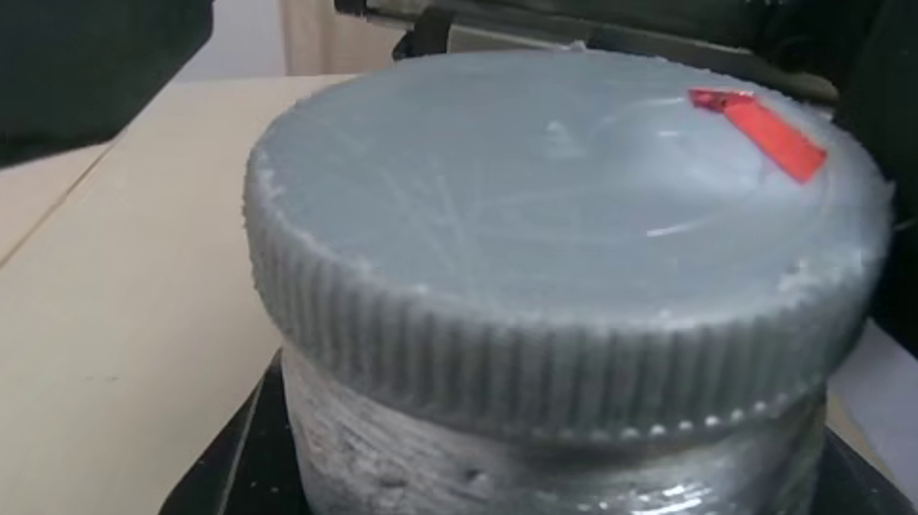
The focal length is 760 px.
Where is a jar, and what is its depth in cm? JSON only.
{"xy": [468, 365], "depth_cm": 5.0}
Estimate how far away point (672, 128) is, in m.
0.061
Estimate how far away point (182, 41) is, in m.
0.073
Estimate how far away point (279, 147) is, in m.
0.060
